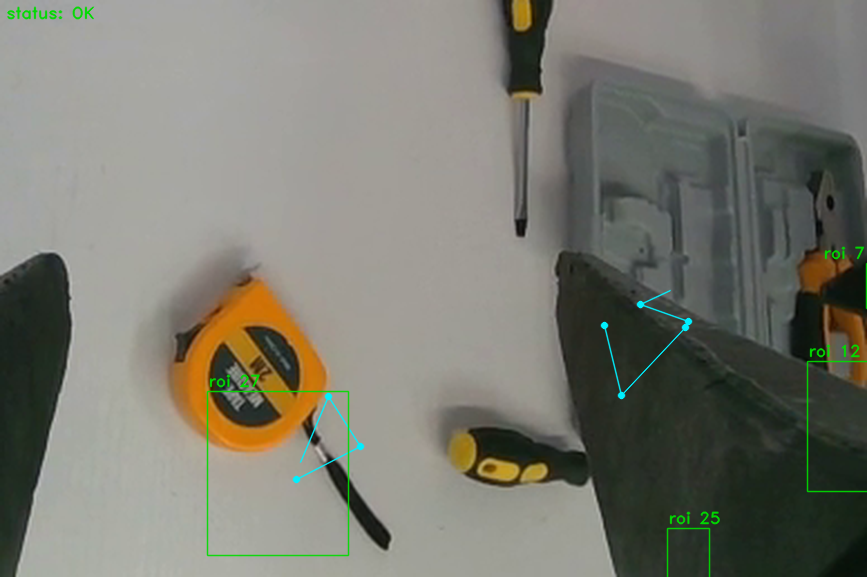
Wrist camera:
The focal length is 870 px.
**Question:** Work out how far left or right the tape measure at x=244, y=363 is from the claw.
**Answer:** 3.0 centimetres left

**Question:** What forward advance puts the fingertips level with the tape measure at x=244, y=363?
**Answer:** approx. 8.5 centimetres

